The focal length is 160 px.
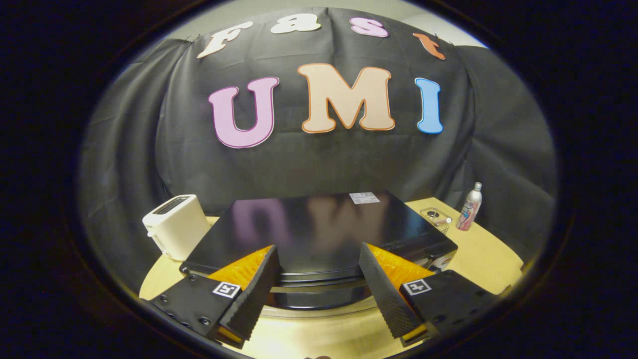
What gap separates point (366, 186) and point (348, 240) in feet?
1.61

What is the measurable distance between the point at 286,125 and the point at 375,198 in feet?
1.35

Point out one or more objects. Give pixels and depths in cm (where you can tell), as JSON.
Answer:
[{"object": "white pop-up toaster", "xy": [175, 225]}, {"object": "yellow table", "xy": [483, 259]}, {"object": "small clear glass dish", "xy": [436, 217]}, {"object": "pink label", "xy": [470, 207]}, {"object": "glossy black toaster oven", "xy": [319, 229], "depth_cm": 20.7}]

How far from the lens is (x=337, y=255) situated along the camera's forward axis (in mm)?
158

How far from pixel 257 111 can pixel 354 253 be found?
562 millimetres

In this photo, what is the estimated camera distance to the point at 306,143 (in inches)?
21.80

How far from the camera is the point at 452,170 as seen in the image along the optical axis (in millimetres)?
673

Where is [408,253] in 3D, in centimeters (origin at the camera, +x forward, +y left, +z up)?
(14.7, -9.5, -8.4)

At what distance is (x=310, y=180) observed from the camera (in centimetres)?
61.0

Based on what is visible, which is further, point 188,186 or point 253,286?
point 188,186

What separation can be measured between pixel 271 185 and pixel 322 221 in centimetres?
42.6

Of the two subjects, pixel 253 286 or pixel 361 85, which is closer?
pixel 253 286

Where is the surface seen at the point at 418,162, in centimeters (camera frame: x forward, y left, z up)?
(63.1, -42.5, 12.1)

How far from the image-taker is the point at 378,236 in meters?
0.18

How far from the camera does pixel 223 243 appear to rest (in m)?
0.17

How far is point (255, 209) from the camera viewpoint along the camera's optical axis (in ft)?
0.86

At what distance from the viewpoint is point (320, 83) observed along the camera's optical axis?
1.492 ft

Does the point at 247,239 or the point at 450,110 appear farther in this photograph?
the point at 450,110
